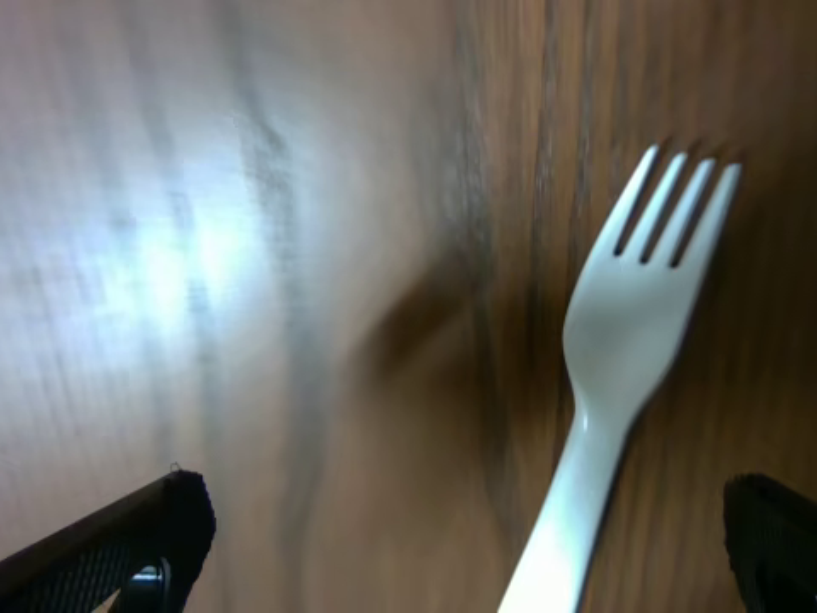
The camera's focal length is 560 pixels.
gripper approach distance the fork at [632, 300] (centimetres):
4
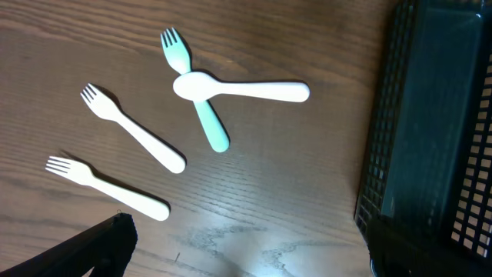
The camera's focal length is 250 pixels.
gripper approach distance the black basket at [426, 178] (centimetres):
17
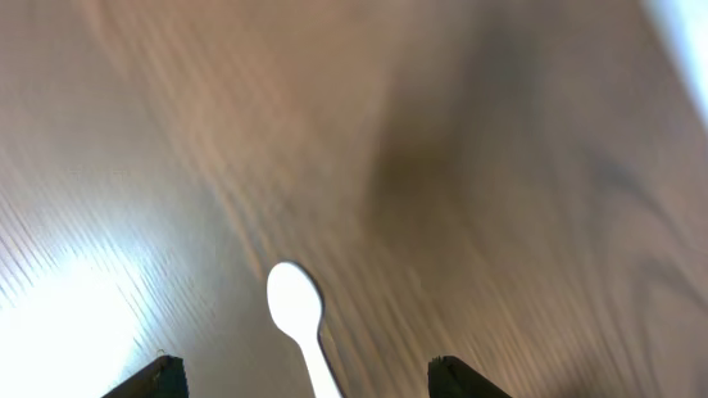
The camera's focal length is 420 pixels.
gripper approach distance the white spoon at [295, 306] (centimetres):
16
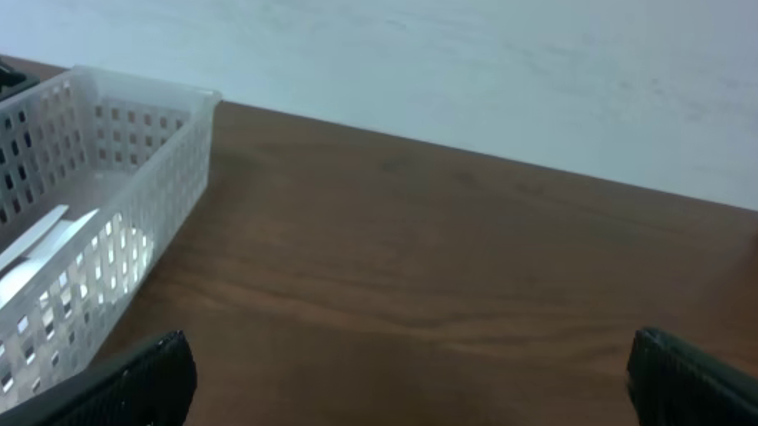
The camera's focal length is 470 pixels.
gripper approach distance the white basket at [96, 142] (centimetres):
31
